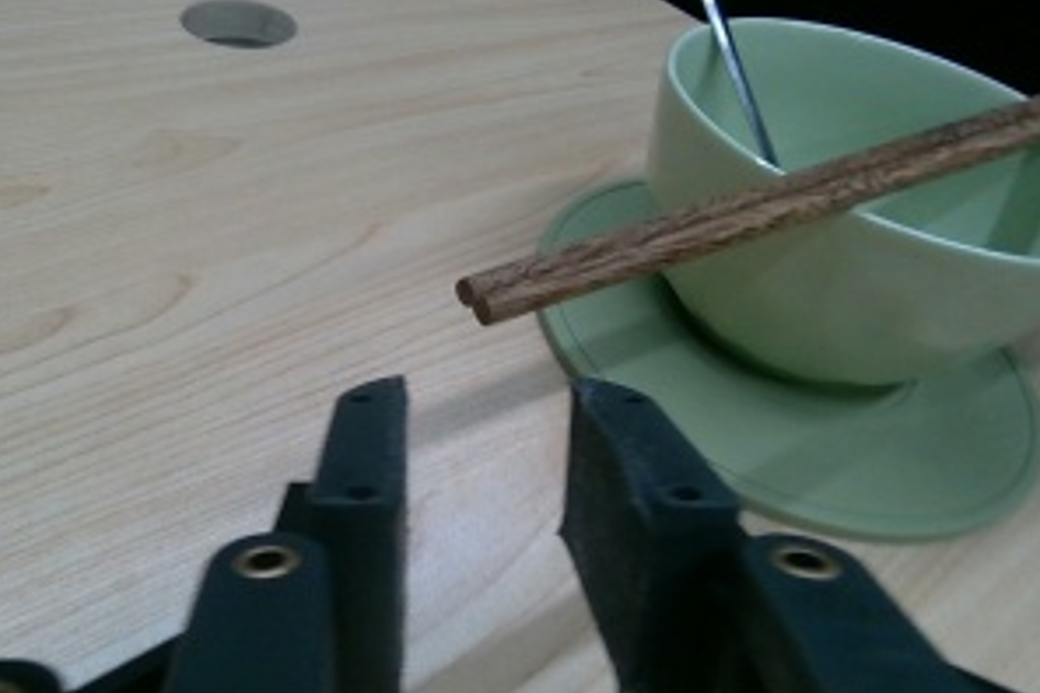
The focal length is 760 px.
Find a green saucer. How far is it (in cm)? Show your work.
Pixel: (905, 463)
Edges: (568, 370), (1034, 468)
Span in the image = sqrt((1034 - 568)^2 + (468 - 370)^2) = 476 px
Actual span: about 13.7 cm
Distance from the camera = focal length * actual span / span in the image = 760 * 13.7 / 476 = 21.9 cm
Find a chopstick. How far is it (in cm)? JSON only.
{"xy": [765, 201], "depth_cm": 15.3}
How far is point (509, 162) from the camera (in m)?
0.29
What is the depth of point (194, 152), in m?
0.26
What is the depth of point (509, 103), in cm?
32.2
